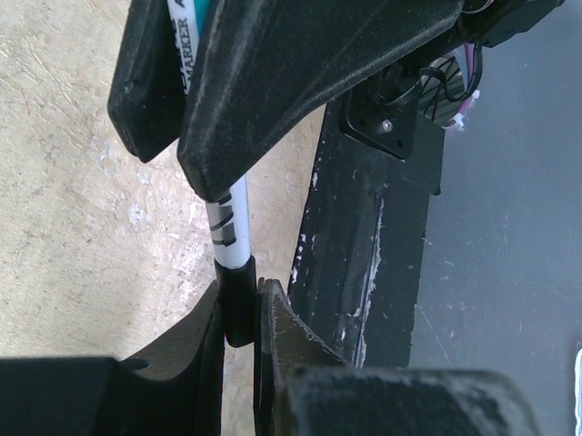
1. Which is closest to the camera between the surface at (515, 239) and the surface at (367, 361)?
the surface at (367, 361)
2. Compute the depth of the surface at (95, 94) in camera coordinates.
around 8.0 in
3. how much further back is the surface at (337, 286) compared to the surface at (366, 31)
around 7.5 in
4. Taking 5 in as the threshold, is the surface at (138, 102) beyond it from the camera?
no
5. What depth does the camera see the surface at (444, 160) at?
around 13.8 in
6. Distance between the surface at (444, 160) and the surface at (95, 94) please
around 11.1 in
7. Now find how far the surface at (138, 102) is from the surface at (366, 31).
around 1.9 in
